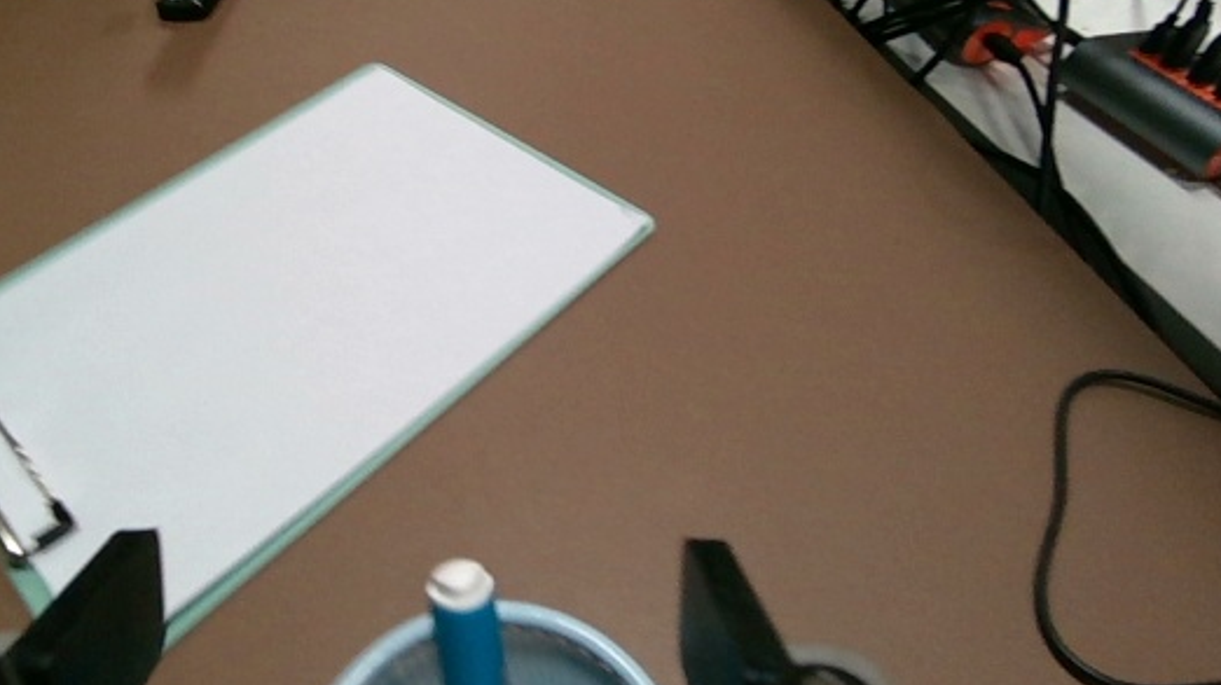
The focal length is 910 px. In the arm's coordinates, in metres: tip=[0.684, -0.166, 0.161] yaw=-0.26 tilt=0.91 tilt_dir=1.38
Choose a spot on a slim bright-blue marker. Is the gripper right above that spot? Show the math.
Slim bright-blue marker: pixel (461, 587)
Spot straight below the gripper: (465, 668)
Error right in the image ≈ 0.001 m
Error up in the image ≈ 0.014 m
Image right, in the arm's axes = (cos(yaw), sin(yaw)) = (cos(-0.26), sin(-0.26)) = (0.966, -0.257)
Image up, in the arm's axes = (-sin(yaw), cos(yaw)) = (0.257, 0.966)
Move = error right × image right + error up × image up = 0.001 × (0.966, -0.257) + 0.014 × (0.257, 0.966) = (0.005, 0.013) m
New position = tip + move = (0.684, -0.166) + (0.005, 0.013) = (0.689, -0.153) m
Distance to move = √(0.005² + 0.013²) = 0.014 m
Lined up (within 0.02 m)? 0.014 < 0.02, so yes
